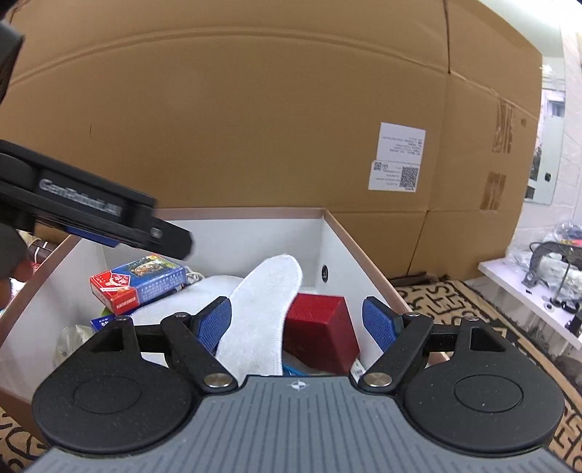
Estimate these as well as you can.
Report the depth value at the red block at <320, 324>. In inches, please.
It's 7.6 in away.
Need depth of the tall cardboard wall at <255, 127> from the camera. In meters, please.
I'd estimate 0.282 m.
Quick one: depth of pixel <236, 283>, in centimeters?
Close to 31.2 cm.
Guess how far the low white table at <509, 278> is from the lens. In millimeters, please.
I'd say 421 mm.
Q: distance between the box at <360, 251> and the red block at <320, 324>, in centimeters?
I'd say 8.0 cm.
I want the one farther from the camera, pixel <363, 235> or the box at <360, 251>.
I think pixel <363, 235>.
